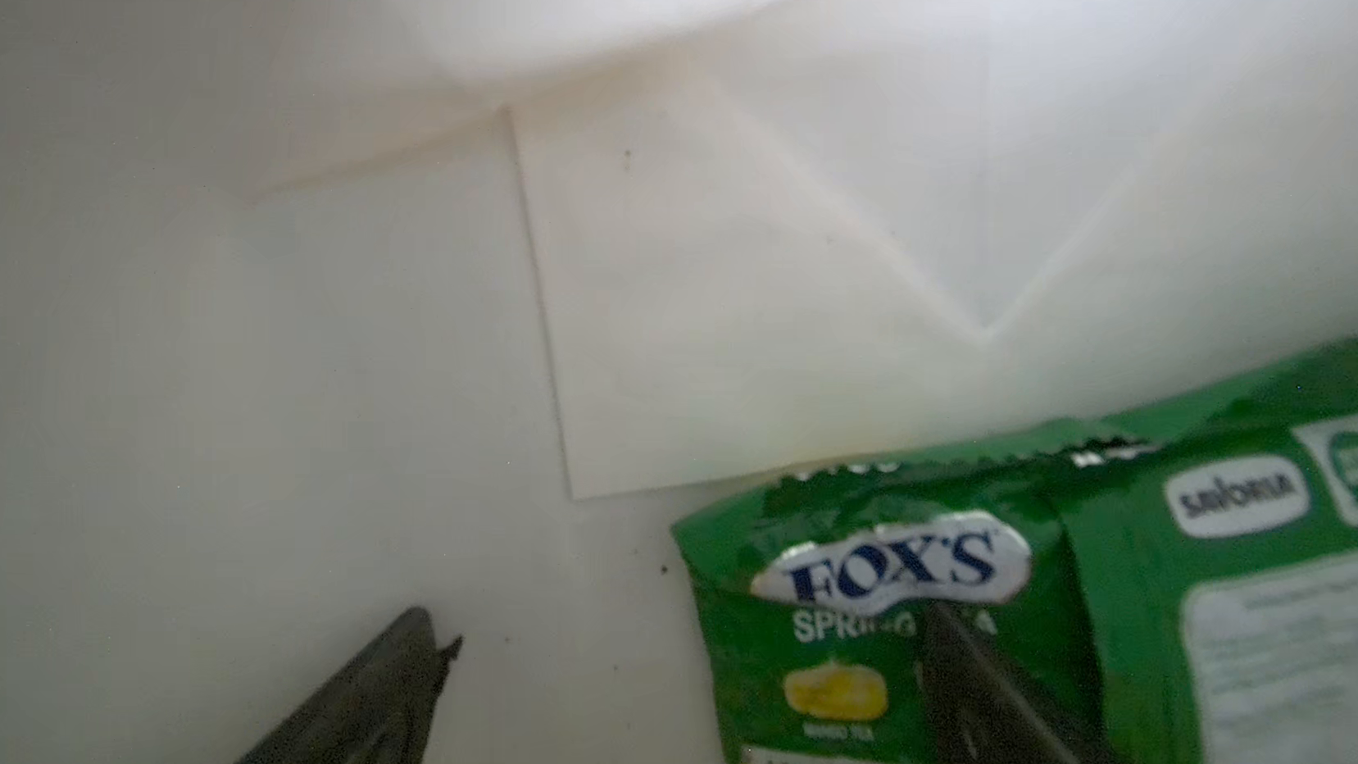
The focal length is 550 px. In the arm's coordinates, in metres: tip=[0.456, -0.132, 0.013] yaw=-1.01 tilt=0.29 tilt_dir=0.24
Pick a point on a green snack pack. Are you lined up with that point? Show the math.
Green snack pack: at (1199, 553)
Spot straight below the gripper: (675, 607)
Gap right in the image ≈ 0.078 m
Gap up in the image ≈ 0.018 m
Image right, in the arm's axes = (cos(yaw), sin(yaw)) = (cos(-1.01), sin(-1.01)) = (0.532, -0.847)
Image up, in the arm's axes = (-sin(yaw), cos(yaw)) = (0.847, 0.532)
Move = gap right * image right + gap up * image up = 0.078 * (0.532, -0.847) + 0.018 * (0.847, 0.532) = (0.057, -0.056) m
Target = tip + move = (0.456, -0.132) + (0.057, -0.056) = (0.513, -0.188) m
Length of the move = sqrt(0.057^2 + (-0.056)^2) = 0.080 m
Lined up (within 0.02 m)? 0.080 >= 0.02, so no
